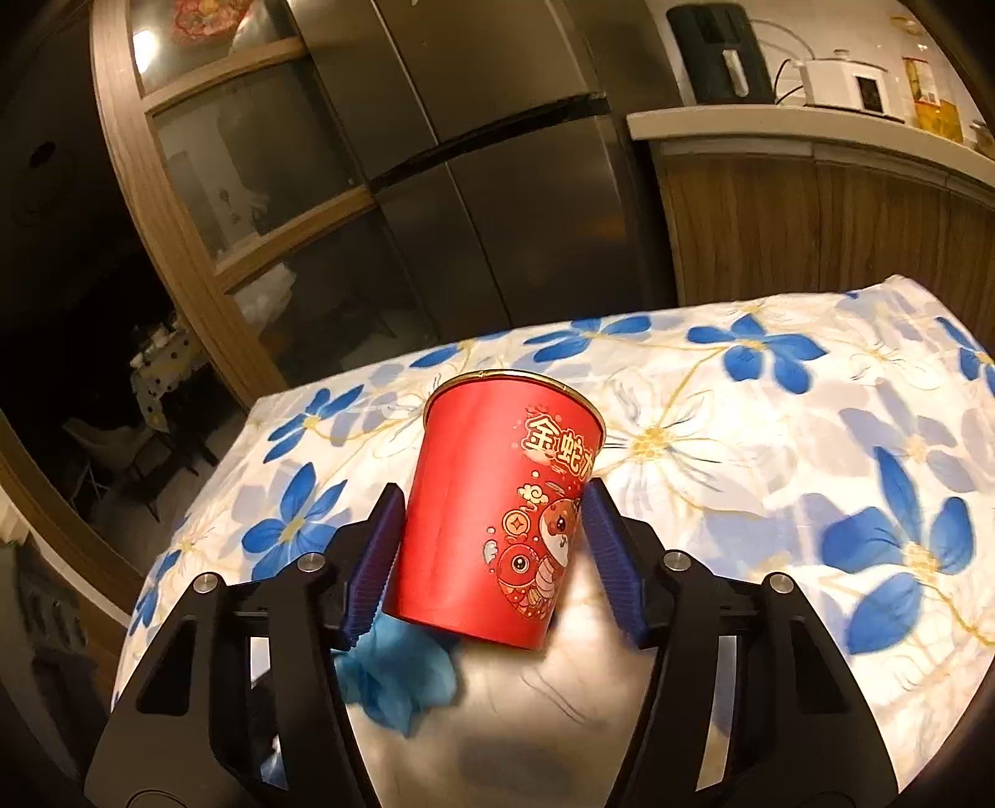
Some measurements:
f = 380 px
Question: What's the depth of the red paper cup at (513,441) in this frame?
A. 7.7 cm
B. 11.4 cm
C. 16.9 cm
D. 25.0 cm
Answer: B.

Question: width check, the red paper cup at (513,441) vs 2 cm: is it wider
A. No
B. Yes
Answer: B.

